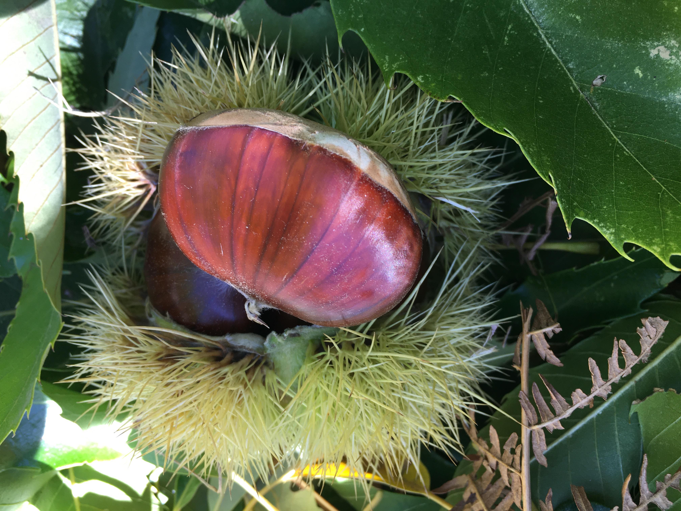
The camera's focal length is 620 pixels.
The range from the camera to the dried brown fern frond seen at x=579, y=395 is 10cm.
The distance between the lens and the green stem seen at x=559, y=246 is 12cm.
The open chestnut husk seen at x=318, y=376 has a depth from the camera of 9cm.
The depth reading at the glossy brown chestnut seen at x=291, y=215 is 8cm.
